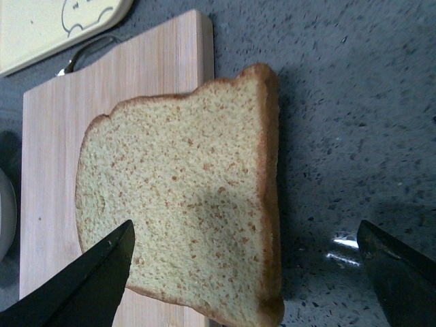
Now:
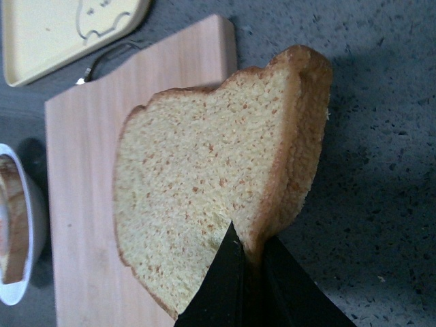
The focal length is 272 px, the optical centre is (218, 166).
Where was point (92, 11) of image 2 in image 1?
[77, 5]
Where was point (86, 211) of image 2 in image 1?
[58, 204]
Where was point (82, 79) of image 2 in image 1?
[62, 70]
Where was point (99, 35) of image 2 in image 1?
[82, 28]
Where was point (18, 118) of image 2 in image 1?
out of view
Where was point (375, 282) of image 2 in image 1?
[335, 269]
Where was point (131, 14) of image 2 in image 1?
[114, 9]
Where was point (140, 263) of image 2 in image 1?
hidden
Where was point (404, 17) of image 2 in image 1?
[365, 18]
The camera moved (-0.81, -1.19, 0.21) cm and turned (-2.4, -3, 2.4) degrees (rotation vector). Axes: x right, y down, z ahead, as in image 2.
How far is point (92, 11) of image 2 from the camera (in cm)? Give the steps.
Match in image 1: (77, 5)
Lens distortion: small
Without the rotation = (77, 5) rotated by (2.4, 3, -2.4) degrees = (85, 0)
Parallax in y = 0 - 11 = -11 px
Pixels from centre = 0 - 166 = -166 px
Depth = (focal length * move down - pixels from centre * move ahead) / parallax = (272 * (-1.19) - (-166) * 0.21) / (-11) = (-323.68 - (-34.86)) / (-11) = -288.82 / (-11) = 26.3 cm
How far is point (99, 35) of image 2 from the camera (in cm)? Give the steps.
Match in image 1: (82, 28)
Lens distortion: small
Without the rotation = (82, 28) rotated by (2.4, 3, -2.4) degrees = (91, 23)
Parallax in y = 23 - 35 = -12 px
Pixels from centre = 23 - 166 = -143 px
Depth = (focal length * move down - pixels from centre * move ahead) / parallax = (272 * (-1.19) - (-143) * 0.21) / (-12) = (-323.68 - (-30.03)) / (-12) = -293.65 / (-12) = 24.5 cm
